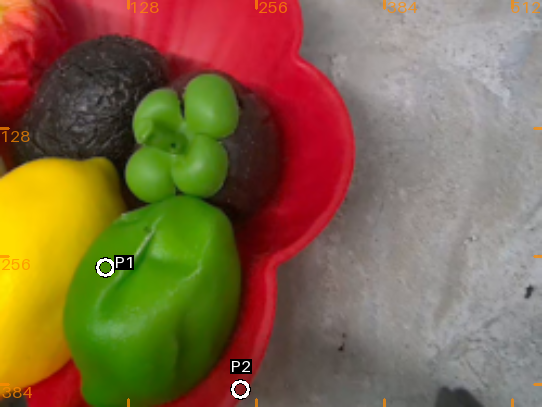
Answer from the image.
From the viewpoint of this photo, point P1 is 16.5 centimeters away.
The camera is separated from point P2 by 16.3 centimeters.
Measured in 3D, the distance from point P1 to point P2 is 5.3 centimeters.
